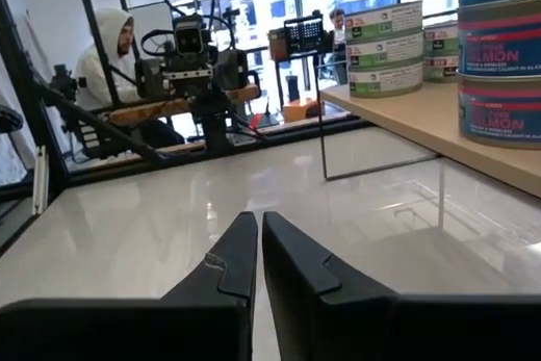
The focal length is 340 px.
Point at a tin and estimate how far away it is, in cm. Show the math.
Location: (512, 107)
Edge pixels: (512, 78), (512, 147)
Size in the image = 147 - 78 = 69 px
True size ≈ 4.1 cm
Depth = focal length * true size / size in the image = 340 * 4.1 / 69 = 20.2 cm
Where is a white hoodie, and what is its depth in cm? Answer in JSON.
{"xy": [94, 99], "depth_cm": 228.8}
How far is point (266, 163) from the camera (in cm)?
65.8
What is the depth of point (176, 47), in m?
0.57
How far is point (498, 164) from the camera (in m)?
0.19
